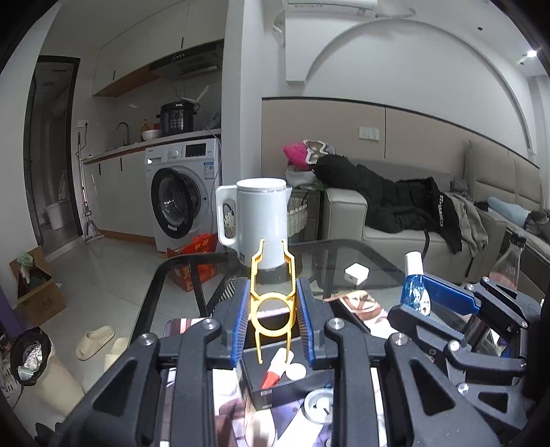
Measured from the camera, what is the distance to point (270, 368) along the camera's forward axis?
25.5 cm

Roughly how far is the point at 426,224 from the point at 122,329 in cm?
175.6

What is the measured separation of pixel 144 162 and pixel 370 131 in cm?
183.3

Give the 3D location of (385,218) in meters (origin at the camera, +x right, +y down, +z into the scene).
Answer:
(0.589, -0.053, 1.000)

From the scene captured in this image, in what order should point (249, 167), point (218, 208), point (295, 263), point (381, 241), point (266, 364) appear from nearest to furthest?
1. point (266, 364)
2. point (218, 208)
3. point (295, 263)
4. point (381, 241)
5. point (249, 167)

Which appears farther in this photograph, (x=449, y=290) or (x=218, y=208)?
(x=218, y=208)

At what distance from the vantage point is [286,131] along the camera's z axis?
1593 millimetres

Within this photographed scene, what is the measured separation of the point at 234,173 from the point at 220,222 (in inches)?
30.80

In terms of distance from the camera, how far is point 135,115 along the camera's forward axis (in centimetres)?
173.6

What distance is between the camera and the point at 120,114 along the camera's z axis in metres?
1.75

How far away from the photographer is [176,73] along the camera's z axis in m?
1.45

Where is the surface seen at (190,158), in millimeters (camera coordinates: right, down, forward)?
(-528, -442, 1213)

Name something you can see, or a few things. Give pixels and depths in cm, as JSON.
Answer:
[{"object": "black open box", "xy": [288, 384], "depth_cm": 18.6}, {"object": "white tube", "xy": [278, 364], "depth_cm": 26.2}, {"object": "white kettle", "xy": [261, 224], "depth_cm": 53.1}, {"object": "white charger cube", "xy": [355, 274], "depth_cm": 49.0}]

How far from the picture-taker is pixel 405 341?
61 mm

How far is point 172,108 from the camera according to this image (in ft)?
3.98

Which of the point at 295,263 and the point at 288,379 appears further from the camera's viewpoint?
the point at 295,263

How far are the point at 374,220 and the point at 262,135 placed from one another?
1.14 m

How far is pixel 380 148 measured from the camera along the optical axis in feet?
4.88
